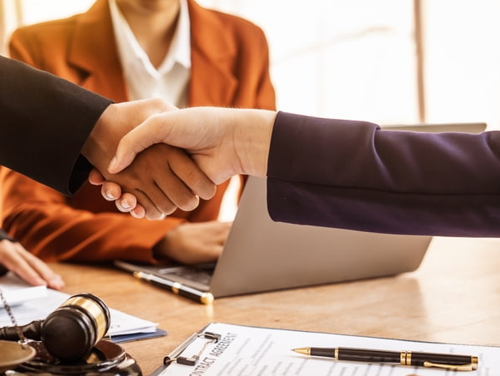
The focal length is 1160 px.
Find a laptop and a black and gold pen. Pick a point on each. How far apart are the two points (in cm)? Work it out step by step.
Laptop: at (293, 250), depth ≈ 111.2 cm
Black and gold pen: at (393, 357), depth ≈ 83.1 cm
Difference across the image ≈ 8.4 cm
Depth difference = 111.2 - 83.1 = 28.1 cm
Straight-line distance = √(difference across the image² + depth difference²) = √(8.4² + 28.1²) = 29.3 cm
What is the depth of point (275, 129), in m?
0.938
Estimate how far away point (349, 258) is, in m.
1.159
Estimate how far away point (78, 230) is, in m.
1.340
